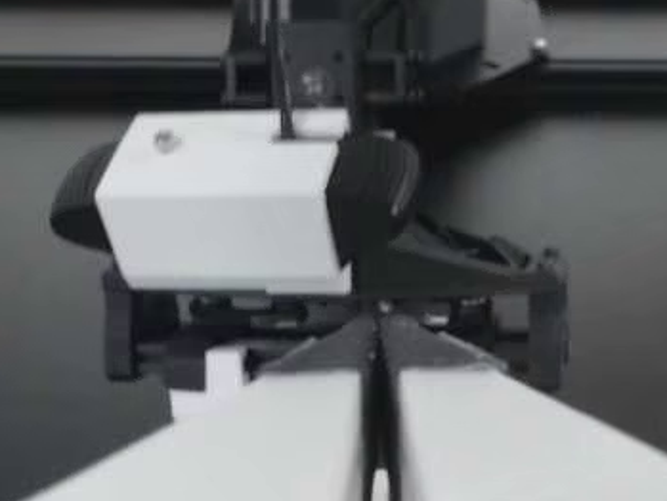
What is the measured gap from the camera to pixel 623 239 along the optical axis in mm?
617

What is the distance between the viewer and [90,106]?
0.759 metres

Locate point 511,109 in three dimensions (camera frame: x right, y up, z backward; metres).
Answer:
(0.108, 0.086, -0.741)

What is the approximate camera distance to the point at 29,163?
27.62 inches

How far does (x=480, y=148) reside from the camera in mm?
701

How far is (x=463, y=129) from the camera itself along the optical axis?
72.0 centimetres

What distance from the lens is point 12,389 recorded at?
532mm

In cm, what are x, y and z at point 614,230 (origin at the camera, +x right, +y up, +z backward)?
(14.5, 1.0, -62.5)

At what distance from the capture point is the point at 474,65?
74.6cm

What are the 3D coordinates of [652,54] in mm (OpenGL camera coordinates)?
(211, 130, -802)

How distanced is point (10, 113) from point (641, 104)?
384 mm

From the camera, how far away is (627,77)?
756 millimetres

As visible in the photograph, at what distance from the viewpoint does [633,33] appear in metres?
0.831

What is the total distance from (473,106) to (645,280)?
200mm

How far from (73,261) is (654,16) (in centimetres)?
46.0
